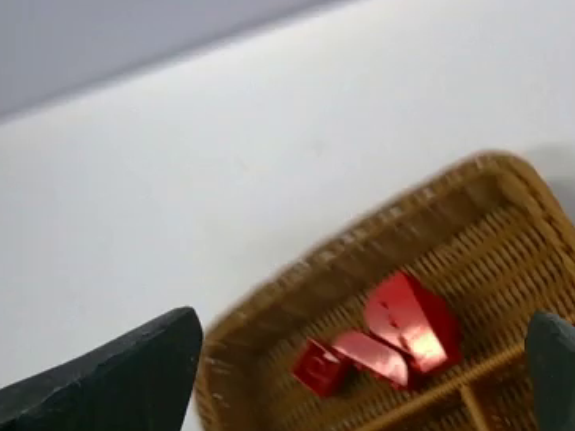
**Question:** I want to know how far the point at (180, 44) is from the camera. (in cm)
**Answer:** 68.0 cm

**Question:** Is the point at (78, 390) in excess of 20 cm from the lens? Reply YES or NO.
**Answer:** NO

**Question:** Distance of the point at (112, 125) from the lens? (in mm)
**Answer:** 719 mm

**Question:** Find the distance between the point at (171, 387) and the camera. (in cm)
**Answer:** 13.5 cm

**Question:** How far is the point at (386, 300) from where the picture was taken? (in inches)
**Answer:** 16.0 in

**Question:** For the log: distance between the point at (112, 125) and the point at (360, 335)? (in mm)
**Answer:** 421 mm

